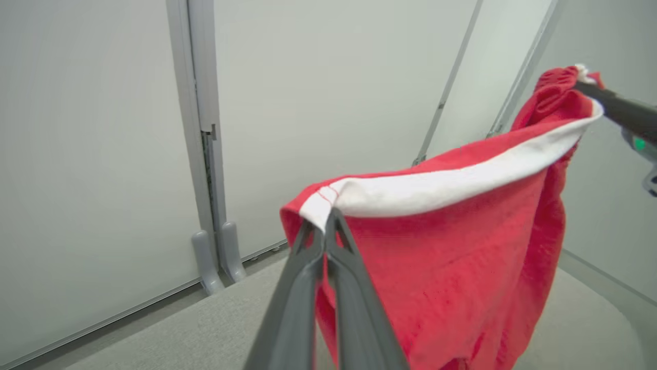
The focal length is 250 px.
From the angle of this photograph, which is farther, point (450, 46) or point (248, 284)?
point (450, 46)

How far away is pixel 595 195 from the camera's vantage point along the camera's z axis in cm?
85.8

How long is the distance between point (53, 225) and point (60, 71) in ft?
0.83

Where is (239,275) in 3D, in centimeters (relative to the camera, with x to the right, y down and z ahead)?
(-23.6, 26.9, 70.4)

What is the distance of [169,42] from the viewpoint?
0.38 meters

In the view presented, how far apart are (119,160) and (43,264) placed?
230 millimetres

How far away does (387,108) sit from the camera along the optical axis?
2.706ft

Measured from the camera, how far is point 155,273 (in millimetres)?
581

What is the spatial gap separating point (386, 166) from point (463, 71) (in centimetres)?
48.5

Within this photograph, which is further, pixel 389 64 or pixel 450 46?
pixel 450 46

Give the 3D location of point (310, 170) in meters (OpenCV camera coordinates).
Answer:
(-0.044, -0.020, 0.744)

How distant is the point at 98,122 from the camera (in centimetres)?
37.2

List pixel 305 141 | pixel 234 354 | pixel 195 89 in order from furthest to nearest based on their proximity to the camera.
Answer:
pixel 305 141
pixel 195 89
pixel 234 354

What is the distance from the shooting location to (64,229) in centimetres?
41.4

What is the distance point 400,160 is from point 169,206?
842 millimetres

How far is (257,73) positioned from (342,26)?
220mm

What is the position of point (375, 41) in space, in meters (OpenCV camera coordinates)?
(0.127, -0.343, 0.639)

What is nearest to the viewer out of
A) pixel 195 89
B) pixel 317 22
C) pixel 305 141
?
pixel 195 89

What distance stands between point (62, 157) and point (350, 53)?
57.9 centimetres

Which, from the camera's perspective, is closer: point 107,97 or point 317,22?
point 107,97

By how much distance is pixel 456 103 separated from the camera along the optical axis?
1109 millimetres

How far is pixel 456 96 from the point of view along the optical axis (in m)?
1.08

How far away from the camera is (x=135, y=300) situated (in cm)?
58.3
